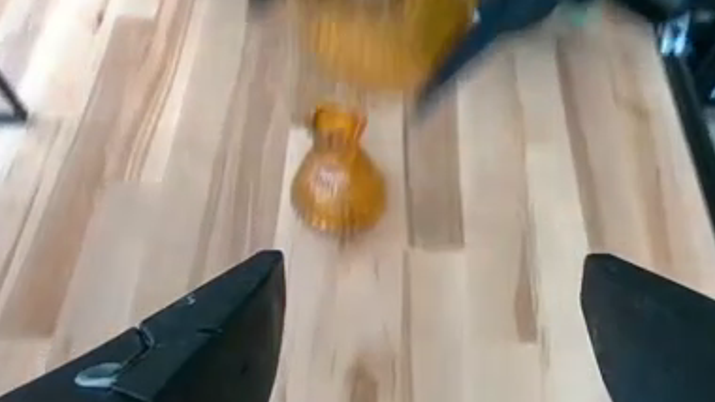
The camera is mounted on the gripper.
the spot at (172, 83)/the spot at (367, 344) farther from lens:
The spot at (172, 83).
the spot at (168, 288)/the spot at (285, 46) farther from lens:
The spot at (285, 46).
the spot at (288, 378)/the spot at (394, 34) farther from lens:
The spot at (288, 378).
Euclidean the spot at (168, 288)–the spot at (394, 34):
27.9 centimetres.
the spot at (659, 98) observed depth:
50.6 centimetres.
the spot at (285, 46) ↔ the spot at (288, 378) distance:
28.7 centimetres.
